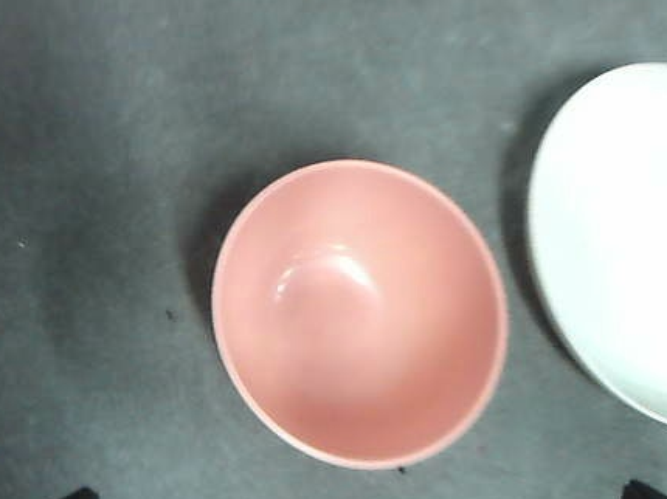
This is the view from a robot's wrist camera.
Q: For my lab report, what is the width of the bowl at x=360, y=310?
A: That'd be about 12.2 cm.
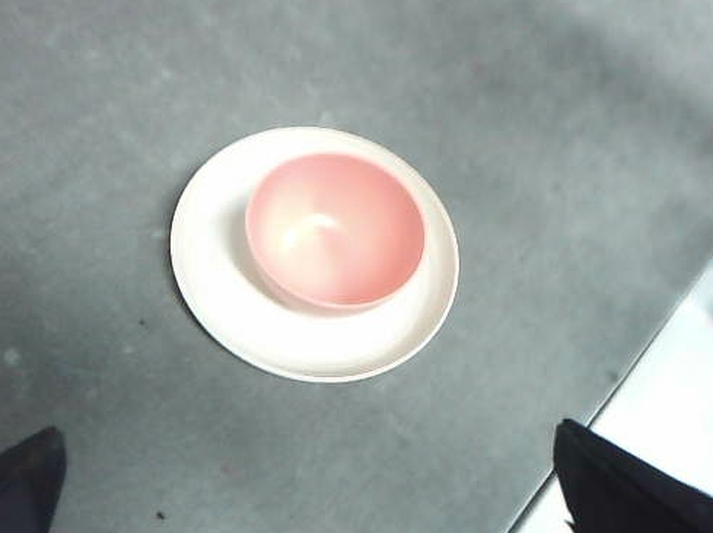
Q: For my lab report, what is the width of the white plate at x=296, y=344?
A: That'd be about 20.3 cm.
